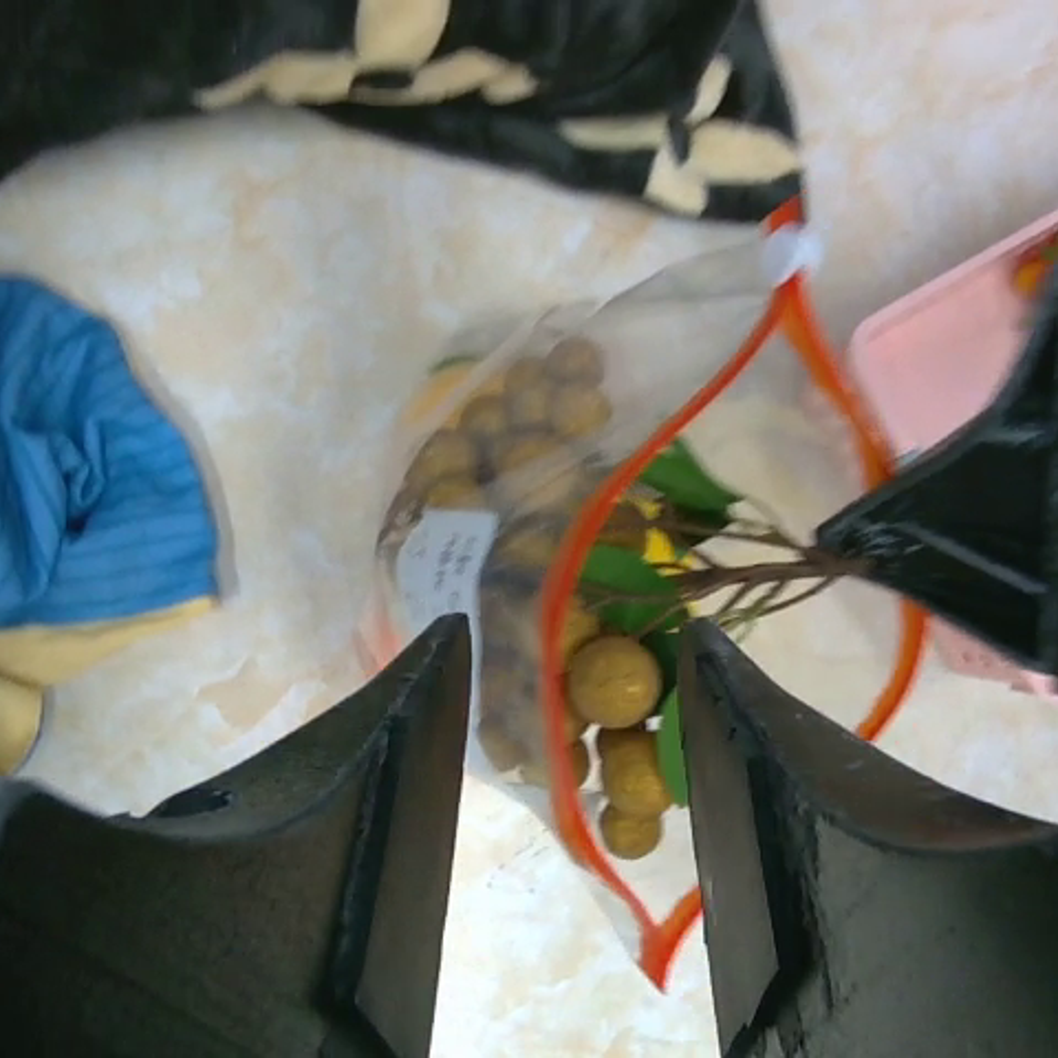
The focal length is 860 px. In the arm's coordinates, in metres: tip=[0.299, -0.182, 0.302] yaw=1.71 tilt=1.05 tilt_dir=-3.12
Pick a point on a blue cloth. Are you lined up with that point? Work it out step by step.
Blue cloth: at (23, 435)
Going straight down, the gripper lands at: (537, 648)
Error right in the image ≈ -0.190 m
Error up in the image ≈ 0.091 m
Image right, in the arm's axes = (cos(yaw), sin(yaw)) = (cos(1.71), sin(1.71)) = (-0.139, 0.990)
Image up, in the arm's axes = (-sin(yaw), cos(yaw)) = (-0.990, -0.139)
Move = error right * image right + error up * image up = -0.190 * (-0.139, 0.990) + 0.091 * (-0.990, -0.139) = (-0.064, -0.201) m
Target = tip + move = (0.299, -0.182) + (-0.064, -0.201) = (0.235, -0.383) m
Length of the move = sqrt((-0.064)^2 + (-0.201)^2) = 0.211 m
Lined up (within 0.02 m)? 0.211 >= 0.02, so no
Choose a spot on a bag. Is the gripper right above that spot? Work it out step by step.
Bag: at (675, 508)
Going straight down, the gripper lands at: (537, 648)
Error right in the image ≈ 0.052 m
Error up in the image ≈ 0.045 m
Image right, in the arm's axes = (cos(yaw), sin(yaw)) = (cos(1.71), sin(1.71)) = (-0.139, 0.990)
Image up, in the arm's axes = (-sin(yaw), cos(yaw)) = (-0.990, -0.139)
Move = error right * image right + error up * image up = 0.052 * (-0.139, 0.990) + 0.045 * (-0.990, -0.139) = (-0.052, 0.045) m
Target = tip + move = (0.299, -0.182) + (-0.052, 0.045) = (0.247, -0.137) m
Length of the move = sqrt((-0.052)^2 + 0.045^2) = 0.069 m
Lined up (within 0.02 m)? 0.069 >= 0.02, so no
